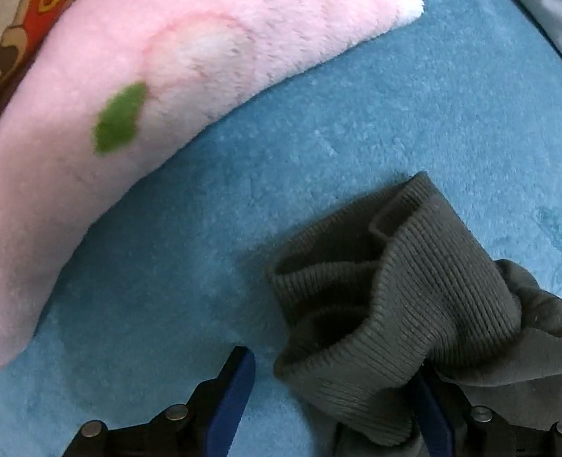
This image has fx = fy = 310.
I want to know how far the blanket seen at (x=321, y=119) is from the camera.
12.4 cm
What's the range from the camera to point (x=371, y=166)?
12.3 cm
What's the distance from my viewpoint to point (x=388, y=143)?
12.4 cm
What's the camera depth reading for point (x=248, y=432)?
11.6 cm
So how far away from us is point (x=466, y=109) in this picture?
12.8 cm
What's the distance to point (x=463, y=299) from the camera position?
7.7 cm
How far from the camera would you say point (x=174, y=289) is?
11.8 cm
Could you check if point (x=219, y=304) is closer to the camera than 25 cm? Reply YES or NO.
YES
